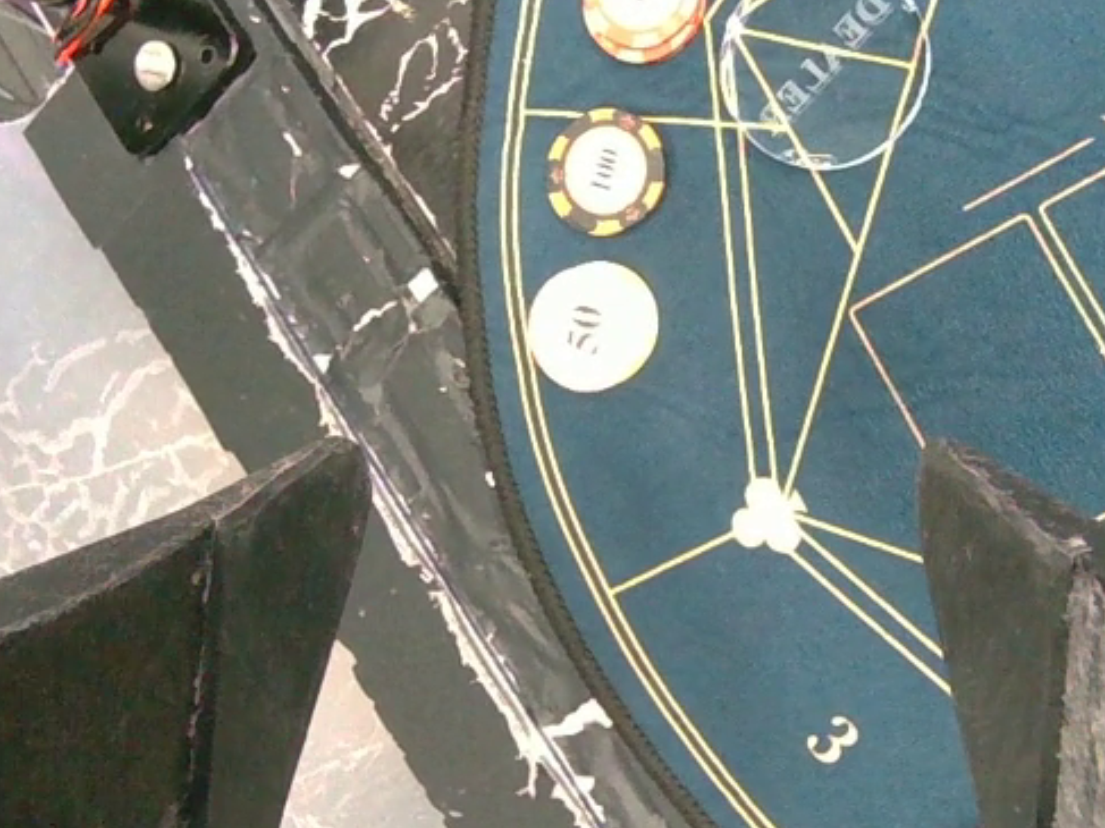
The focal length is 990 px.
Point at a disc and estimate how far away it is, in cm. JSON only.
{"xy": [609, 153], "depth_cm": 31.8}
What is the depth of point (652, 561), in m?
0.33
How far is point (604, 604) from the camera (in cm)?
33.7
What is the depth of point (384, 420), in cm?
36.8
